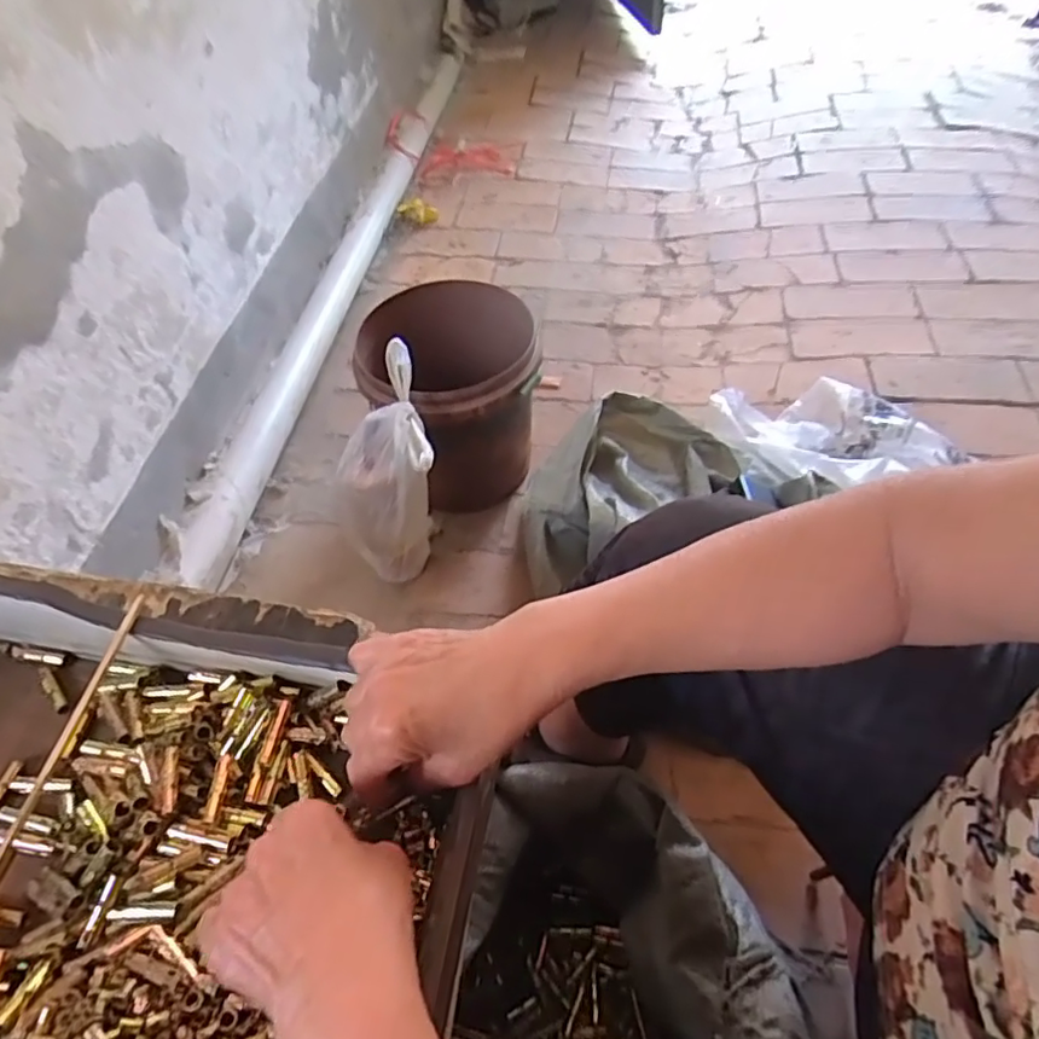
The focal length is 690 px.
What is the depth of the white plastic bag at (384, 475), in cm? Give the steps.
Endpoints: (389, 340), (387, 583)
Actual size ≈ 32.6 cm
Size in the image = √((389 - 387)² + (583 - 340)²) = 243 px
Distance = focal length × actual size / size in the image = 690 × 32.6 / 243 = 92.6 cm
